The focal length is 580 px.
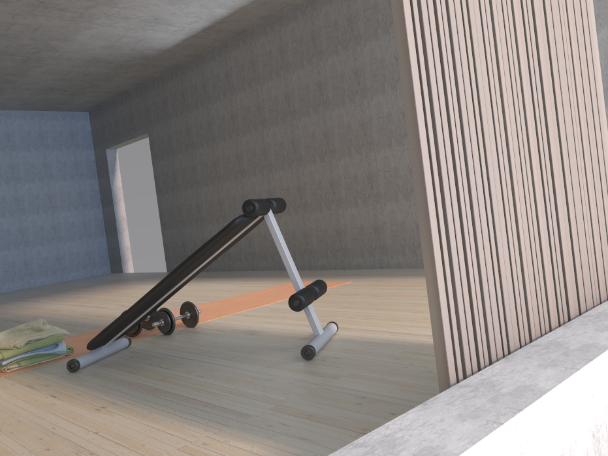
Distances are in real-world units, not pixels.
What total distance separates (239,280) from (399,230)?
6.06 feet

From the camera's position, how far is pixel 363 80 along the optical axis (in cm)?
545

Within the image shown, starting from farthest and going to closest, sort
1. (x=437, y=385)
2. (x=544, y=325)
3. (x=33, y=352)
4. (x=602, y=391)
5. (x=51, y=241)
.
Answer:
(x=51, y=241) > (x=33, y=352) > (x=437, y=385) > (x=544, y=325) > (x=602, y=391)

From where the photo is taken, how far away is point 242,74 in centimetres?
673

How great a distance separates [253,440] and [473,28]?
1.31 meters

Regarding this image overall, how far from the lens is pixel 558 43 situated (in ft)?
5.80

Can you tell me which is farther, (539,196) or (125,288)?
(125,288)

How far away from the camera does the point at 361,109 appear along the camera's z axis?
5507 millimetres

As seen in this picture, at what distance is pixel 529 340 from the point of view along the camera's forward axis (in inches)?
59.7

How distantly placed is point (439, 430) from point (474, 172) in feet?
2.12

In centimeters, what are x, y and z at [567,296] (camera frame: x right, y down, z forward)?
(77, 20, 170)

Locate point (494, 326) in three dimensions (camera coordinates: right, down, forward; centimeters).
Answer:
(46, 24, 141)

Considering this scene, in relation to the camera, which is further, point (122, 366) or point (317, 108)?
point (317, 108)

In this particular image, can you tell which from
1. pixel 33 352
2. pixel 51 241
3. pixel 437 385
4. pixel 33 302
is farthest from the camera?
pixel 51 241

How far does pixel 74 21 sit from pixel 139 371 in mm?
4183

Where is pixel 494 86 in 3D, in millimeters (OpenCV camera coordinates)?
(491, -364, 1492)

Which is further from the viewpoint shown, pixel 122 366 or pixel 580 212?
pixel 122 366

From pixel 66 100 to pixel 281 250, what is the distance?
7221 mm

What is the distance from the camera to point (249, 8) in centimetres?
588

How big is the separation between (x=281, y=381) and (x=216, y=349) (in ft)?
2.65

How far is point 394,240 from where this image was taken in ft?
17.8

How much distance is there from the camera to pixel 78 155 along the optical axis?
9641mm

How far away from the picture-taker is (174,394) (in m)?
2.33
